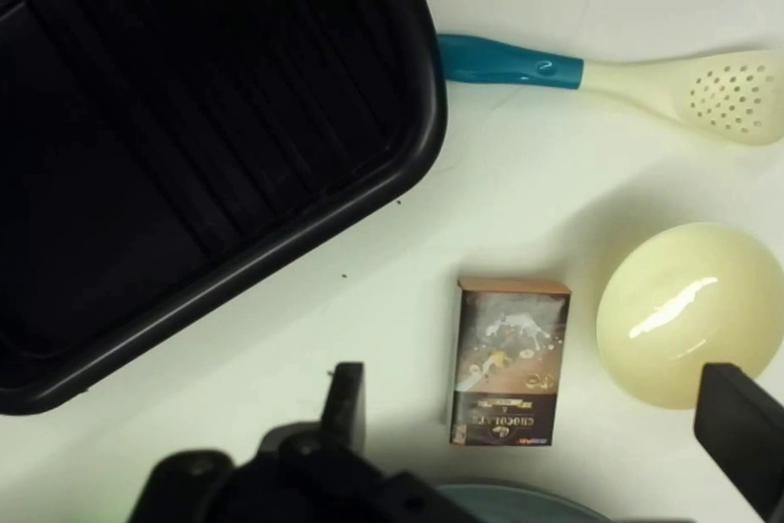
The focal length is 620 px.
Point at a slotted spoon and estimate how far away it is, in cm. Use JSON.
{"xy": [730, 93], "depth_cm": 25.7}
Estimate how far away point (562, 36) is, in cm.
25.2
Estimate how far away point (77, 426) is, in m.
0.293
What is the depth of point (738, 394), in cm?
14.0
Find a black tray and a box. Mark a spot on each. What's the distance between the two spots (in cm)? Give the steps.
Black tray: pixel (127, 146), depth: about 25.8 cm
Box: pixel (513, 310), depth: about 26.4 cm
Gap in the image plane: about 17.6 cm
Depth gap = 26.4 - 25.8 = 0.6 cm
Distance = sqrt(gap in the image plane^2 + depth gap^2) = sqrt(17.6^2 + 0.6^2) = 17.6 cm
